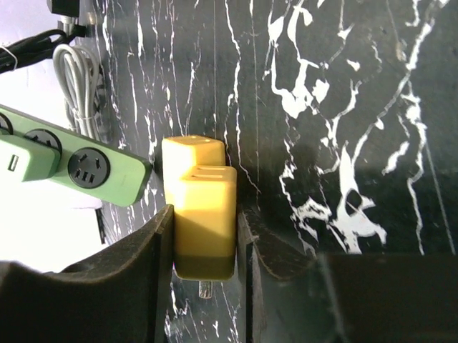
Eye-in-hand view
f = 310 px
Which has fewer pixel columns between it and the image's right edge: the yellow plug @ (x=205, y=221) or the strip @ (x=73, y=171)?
the yellow plug
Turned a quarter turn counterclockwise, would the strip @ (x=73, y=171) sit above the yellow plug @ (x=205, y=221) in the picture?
no
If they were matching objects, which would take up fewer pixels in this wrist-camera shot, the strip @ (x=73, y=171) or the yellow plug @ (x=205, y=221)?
the strip
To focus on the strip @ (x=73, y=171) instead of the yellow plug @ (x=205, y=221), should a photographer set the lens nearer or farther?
farther
